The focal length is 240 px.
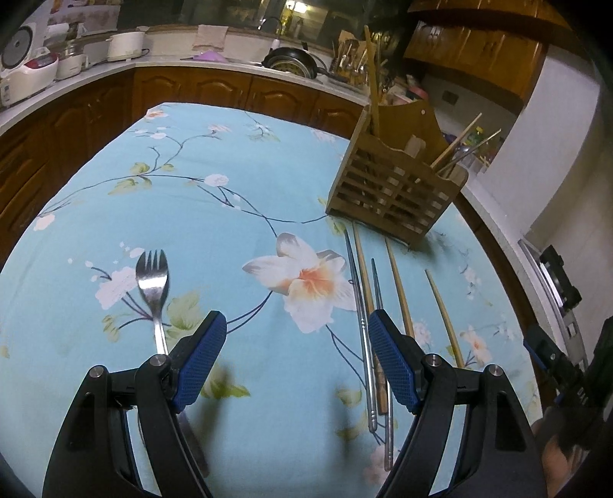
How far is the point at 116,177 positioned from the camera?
0.746 ft

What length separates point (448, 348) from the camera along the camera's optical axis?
0.209m

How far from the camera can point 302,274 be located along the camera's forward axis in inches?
8.70

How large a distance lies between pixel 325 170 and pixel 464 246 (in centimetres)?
30.8

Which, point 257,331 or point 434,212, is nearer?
point 257,331

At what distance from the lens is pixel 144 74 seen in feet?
2.657

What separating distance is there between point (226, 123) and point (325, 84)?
98.1cm

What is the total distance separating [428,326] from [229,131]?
1.448 ft

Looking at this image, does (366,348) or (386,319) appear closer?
(386,319)

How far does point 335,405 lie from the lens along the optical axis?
0.147 metres

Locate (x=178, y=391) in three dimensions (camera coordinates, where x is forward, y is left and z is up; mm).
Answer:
(61, 38, -46)

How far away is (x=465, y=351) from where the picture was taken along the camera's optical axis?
0.696 ft

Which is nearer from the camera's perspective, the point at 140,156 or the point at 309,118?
the point at 140,156

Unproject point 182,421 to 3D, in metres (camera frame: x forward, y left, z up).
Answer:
(0.109, 0.072, -0.108)

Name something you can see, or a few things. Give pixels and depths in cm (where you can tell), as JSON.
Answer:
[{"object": "pan", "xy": [291, 63], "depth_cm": 96.4}, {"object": "steel fork", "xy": [153, 284], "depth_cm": 16.4}, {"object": "floral blue tablecloth", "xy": [214, 207], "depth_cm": 24.4}, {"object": "slatted wooden utensil holder", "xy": [394, 192], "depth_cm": 26.0}, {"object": "white counter", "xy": [95, 73]}]

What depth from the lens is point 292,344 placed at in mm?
173

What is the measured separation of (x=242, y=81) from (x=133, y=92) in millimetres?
662

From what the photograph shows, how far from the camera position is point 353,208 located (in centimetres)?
28.9
